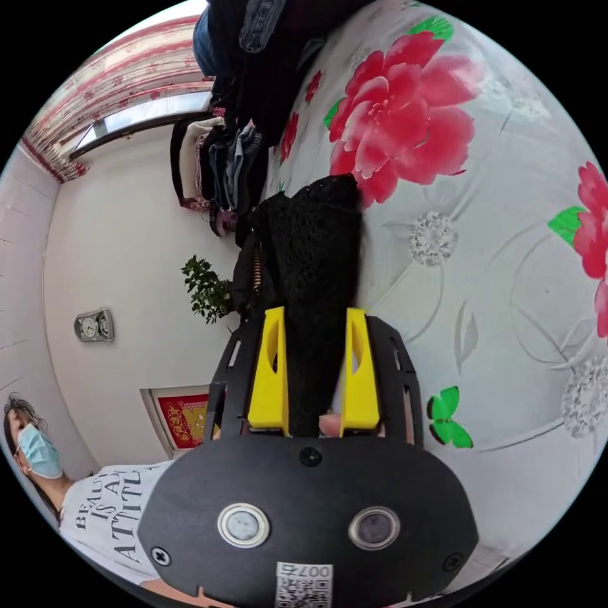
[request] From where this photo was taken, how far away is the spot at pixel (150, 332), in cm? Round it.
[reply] Approx. 149 centimeters.
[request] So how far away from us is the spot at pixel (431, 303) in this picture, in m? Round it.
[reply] Approx. 0.10 meters.
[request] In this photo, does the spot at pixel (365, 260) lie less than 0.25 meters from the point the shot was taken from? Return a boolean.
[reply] True
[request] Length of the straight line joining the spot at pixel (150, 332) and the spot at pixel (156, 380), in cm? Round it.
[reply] Approx. 54 centimeters.
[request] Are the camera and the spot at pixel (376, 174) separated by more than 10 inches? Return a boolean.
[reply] False
